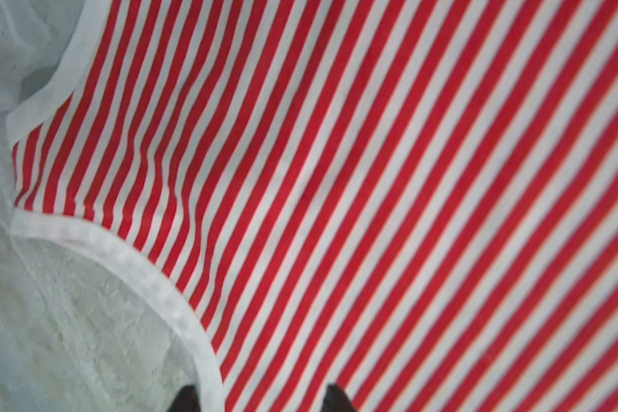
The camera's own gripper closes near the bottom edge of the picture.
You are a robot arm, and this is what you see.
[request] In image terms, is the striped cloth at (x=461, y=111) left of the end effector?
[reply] no
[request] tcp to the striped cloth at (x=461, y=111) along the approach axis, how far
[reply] Still 74 millimetres.
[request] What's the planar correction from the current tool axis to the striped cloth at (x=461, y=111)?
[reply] Go 71 millimetres right and 38 millimetres up.
